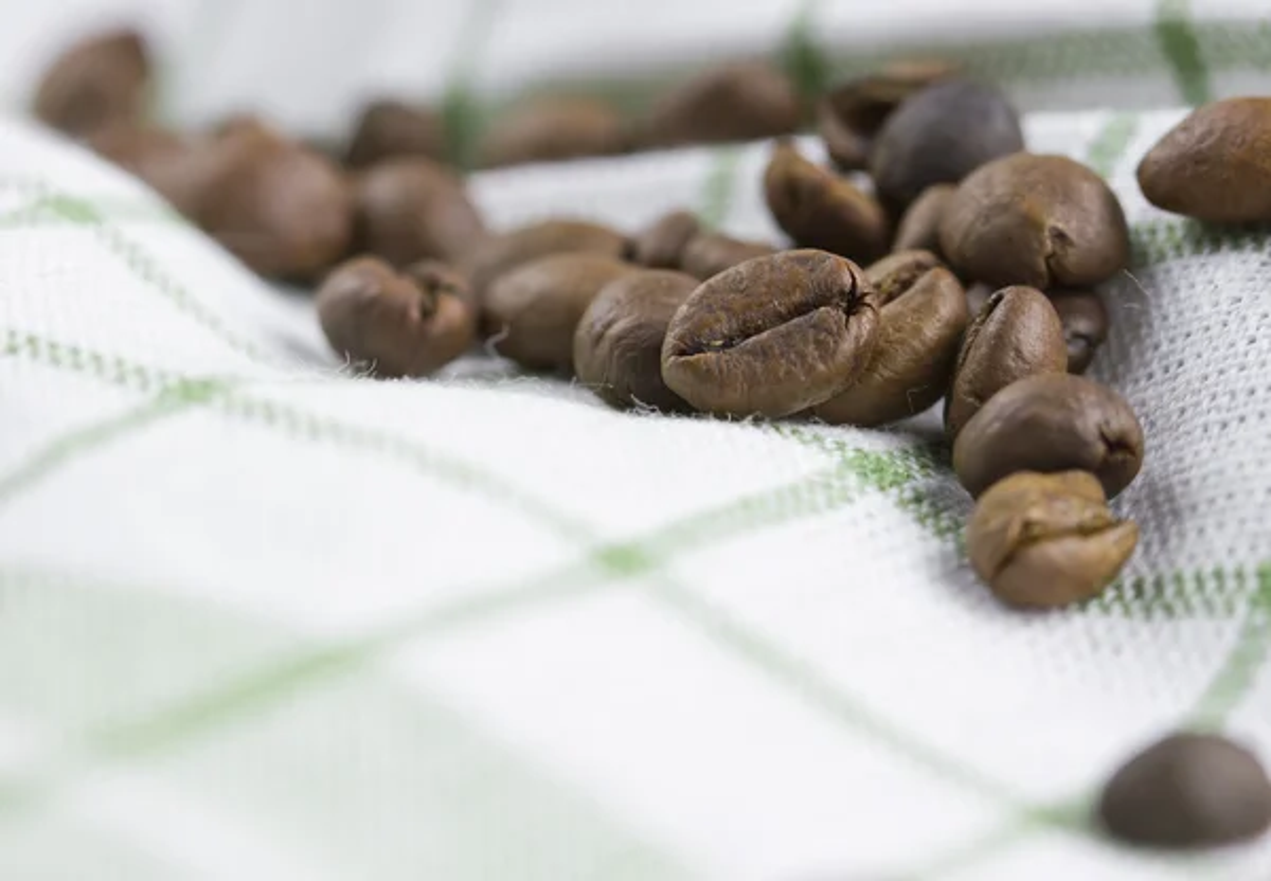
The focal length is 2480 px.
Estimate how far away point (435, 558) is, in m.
0.11
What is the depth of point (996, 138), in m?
0.14
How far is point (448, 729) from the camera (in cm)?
10.1
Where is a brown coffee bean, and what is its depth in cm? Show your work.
Position in the image: (772, 335)
Opposite edges: (664, 375), (873, 299)
Size in the image = √((873 − 664)² + (375 − 299)²) = 222 px
Physical size ≈ 1.1 cm
Distance = focal length × physical size ÷ size in the image = 2480 × 1.1 ÷ 222 = 12.3 cm
